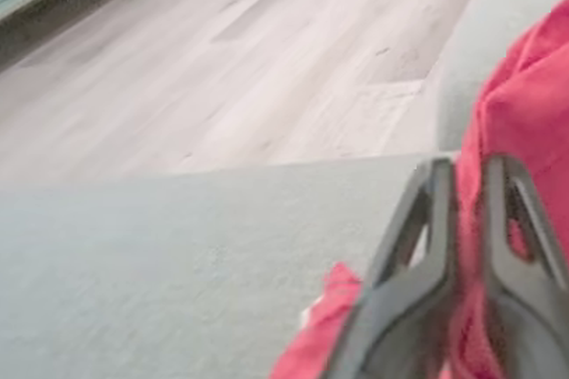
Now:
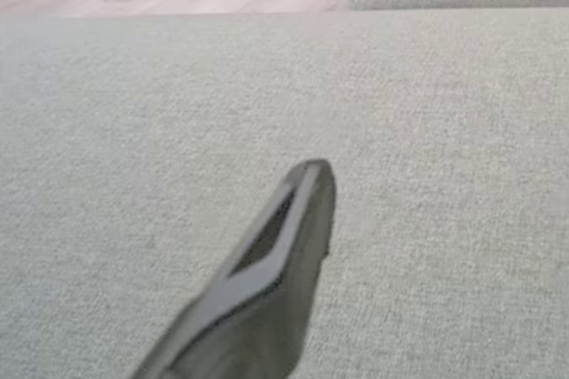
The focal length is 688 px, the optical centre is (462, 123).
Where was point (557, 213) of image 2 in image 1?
out of view
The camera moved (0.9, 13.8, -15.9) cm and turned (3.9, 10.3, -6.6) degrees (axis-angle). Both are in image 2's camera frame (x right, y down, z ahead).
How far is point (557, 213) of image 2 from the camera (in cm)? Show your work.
Match in image 1: out of view, so can't triangulate
Estimated depth ~ 26.8 cm
